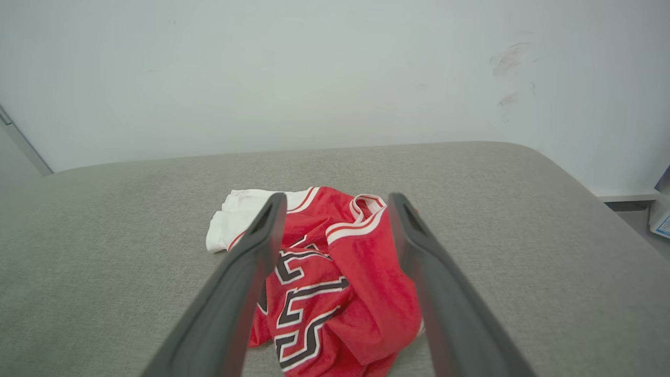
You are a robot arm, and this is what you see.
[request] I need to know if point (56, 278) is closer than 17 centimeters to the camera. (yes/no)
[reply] no
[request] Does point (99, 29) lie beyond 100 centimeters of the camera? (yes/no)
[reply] no
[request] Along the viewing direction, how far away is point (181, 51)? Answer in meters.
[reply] roughly 0.590 meters
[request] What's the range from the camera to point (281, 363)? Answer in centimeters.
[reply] roughly 18.1 centimeters
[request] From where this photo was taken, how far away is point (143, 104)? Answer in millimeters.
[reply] roughly 674 millimeters
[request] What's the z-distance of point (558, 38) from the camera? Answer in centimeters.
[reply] roughly 51.6 centimeters
